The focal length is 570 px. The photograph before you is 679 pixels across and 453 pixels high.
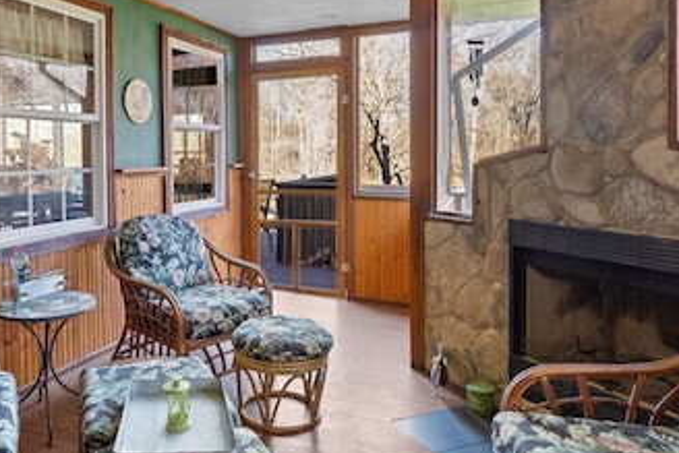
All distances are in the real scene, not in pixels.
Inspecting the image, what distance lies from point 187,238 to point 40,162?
1049 millimetres

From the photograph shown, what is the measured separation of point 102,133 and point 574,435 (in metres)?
3.11

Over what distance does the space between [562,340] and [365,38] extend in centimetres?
317

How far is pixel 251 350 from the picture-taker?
2823mm

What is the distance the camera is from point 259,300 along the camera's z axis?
11.1 ft

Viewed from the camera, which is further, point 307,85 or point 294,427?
point 307,85

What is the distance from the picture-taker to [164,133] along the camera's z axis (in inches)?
173

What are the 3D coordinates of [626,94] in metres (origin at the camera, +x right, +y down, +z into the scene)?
(1.15, -0.57, 2.57)

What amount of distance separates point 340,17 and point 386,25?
452 millimetres

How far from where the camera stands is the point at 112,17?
11.9 ft

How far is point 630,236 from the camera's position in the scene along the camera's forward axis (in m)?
2.62

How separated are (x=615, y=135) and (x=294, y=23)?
3.20 meters

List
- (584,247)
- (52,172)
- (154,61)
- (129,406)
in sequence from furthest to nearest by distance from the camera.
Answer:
(154,61), (52,172), (584,247), (129,406)

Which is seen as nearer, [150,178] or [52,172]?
[52,172]

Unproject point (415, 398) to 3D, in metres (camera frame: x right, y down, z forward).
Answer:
(0.37, 0.92, 3.37)

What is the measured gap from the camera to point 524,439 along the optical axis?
194cm

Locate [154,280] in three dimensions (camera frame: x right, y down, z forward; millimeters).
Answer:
(-1130, 322, 3326)

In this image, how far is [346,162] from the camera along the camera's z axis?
5365mm

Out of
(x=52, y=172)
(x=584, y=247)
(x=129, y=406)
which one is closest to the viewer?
(x=129, y=406)

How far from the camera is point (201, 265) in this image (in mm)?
3666

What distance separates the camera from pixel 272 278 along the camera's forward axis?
5891 millimetres

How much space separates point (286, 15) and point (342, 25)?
2.20ft

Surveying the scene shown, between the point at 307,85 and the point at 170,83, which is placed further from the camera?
the point at 307,85
